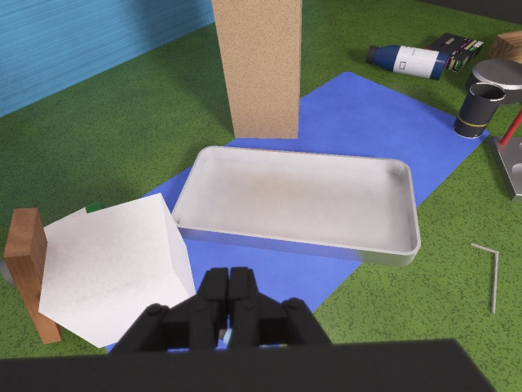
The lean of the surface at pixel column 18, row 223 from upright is 69 degrees.
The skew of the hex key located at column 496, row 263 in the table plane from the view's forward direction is 32 degrees.
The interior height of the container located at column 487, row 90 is 6.0 centimetres.
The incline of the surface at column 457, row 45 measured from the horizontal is 0 degrees.
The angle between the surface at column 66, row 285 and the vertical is 90 degrees.
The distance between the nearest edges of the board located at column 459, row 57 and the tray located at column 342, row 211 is 28.6 centimetres.
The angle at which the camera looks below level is 50 degrees.
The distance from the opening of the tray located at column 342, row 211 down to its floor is 2.1 centimetres.
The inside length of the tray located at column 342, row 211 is 26.5 centimetres.
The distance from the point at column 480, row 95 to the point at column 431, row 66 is 11.3 centimetres.
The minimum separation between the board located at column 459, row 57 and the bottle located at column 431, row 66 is 1.8 centimetres.
